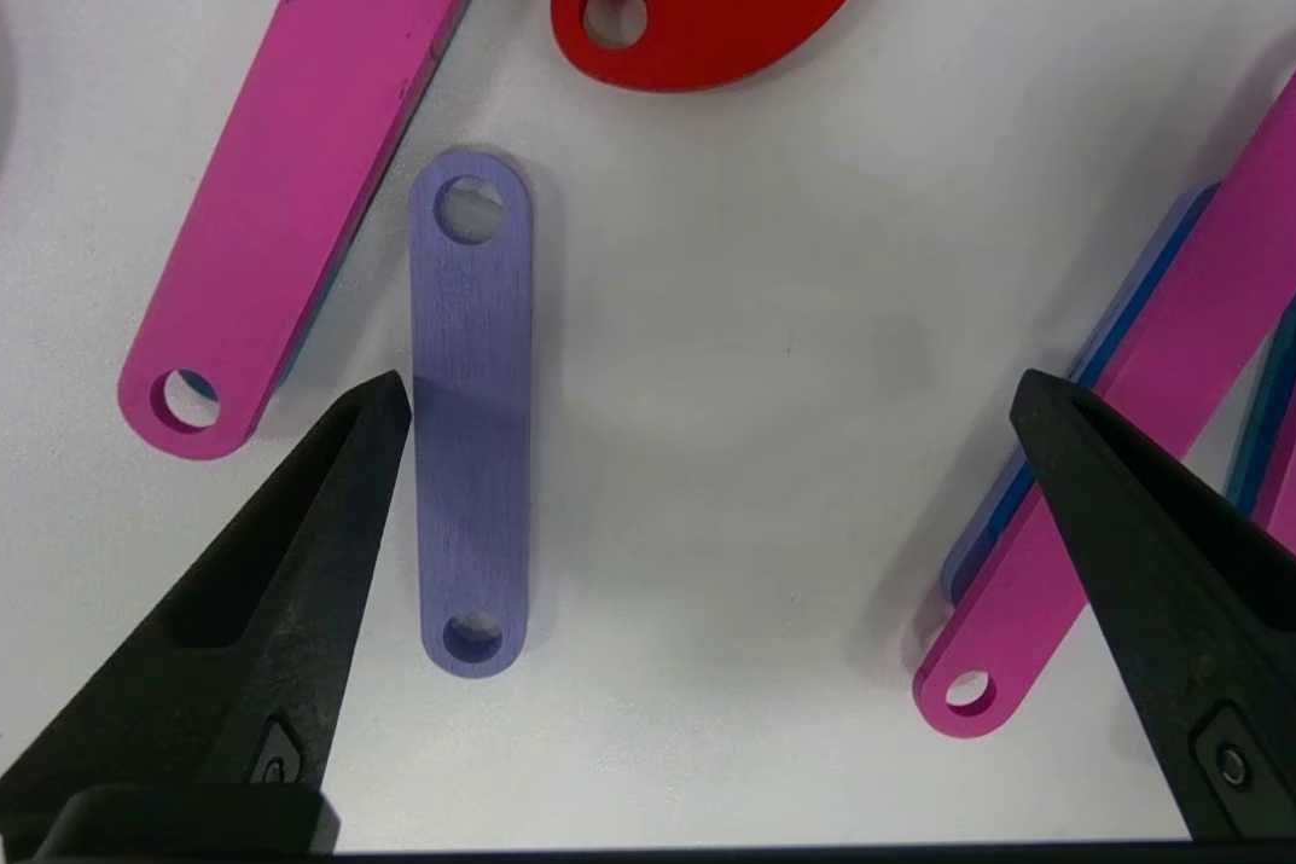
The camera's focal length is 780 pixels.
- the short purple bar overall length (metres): 0.088
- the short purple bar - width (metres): 0.019
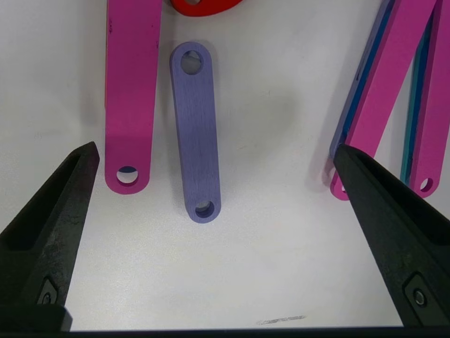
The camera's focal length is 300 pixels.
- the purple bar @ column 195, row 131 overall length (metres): 0.087
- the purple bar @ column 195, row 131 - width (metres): 0.019
